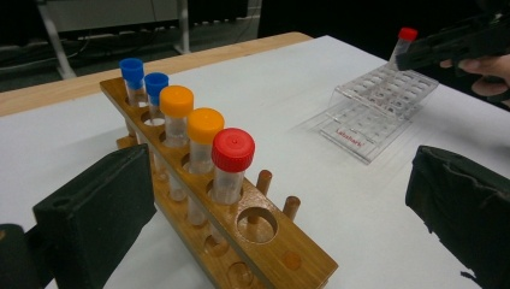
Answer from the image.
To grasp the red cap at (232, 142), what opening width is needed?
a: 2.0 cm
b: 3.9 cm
a
